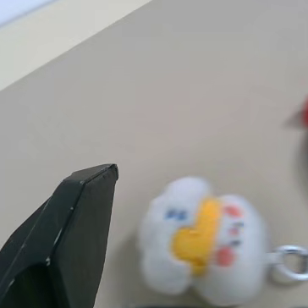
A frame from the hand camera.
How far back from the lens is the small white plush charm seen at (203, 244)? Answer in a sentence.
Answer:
That's 167 mm.
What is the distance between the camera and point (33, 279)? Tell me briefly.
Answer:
64 mm or so.
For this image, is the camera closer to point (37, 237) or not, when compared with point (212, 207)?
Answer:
yes
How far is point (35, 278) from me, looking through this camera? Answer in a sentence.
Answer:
That's 64 mm.
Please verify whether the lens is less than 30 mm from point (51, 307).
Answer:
no
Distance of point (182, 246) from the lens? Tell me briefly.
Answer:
About 170 mm.
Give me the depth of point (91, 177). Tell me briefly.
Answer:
About 88 mm from the camera.
